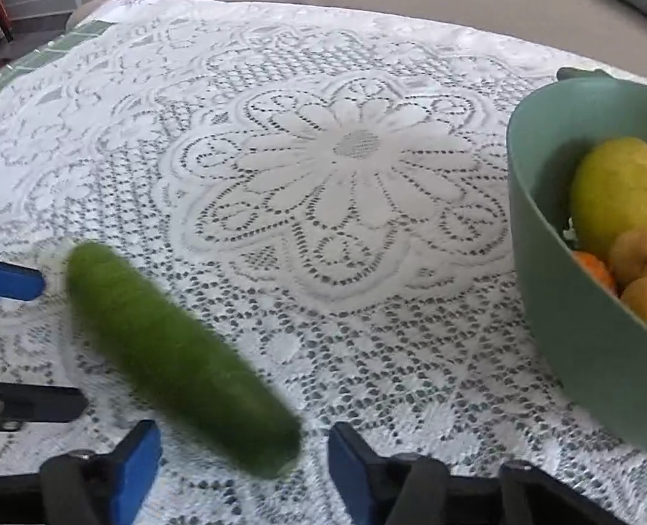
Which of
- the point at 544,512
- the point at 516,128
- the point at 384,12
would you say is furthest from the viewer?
the point at 384,12

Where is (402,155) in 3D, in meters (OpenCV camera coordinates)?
(0.051, -0.068, 0.318)

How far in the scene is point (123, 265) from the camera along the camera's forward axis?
219mm

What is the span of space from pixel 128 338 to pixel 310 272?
0.098 metres

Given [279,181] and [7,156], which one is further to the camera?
[7,156]

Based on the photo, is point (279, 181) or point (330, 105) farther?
point (330, 105)

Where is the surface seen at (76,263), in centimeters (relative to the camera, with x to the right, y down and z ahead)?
(-11.6, -0.1, 22.2)

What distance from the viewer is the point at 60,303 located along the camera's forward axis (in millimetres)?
245

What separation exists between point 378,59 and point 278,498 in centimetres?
37.9

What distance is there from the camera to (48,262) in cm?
27.0

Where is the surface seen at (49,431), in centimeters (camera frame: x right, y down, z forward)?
(-11.8, 7.3, 19.1)

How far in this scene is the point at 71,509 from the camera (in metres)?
0.066

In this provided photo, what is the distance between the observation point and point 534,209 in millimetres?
151

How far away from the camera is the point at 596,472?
0.554 feet

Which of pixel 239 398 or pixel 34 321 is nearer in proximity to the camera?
pixel 239 398

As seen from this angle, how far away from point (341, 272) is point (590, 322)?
5.25 inches

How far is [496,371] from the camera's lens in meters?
0.206

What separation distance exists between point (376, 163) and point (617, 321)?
20.7cm

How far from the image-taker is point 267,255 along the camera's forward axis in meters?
0.260

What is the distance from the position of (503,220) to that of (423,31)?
301mm

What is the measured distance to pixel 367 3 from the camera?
1.892 feet

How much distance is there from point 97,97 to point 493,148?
345 mm

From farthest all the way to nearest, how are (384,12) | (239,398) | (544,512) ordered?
(384,12)
(239,398)
(544,512)
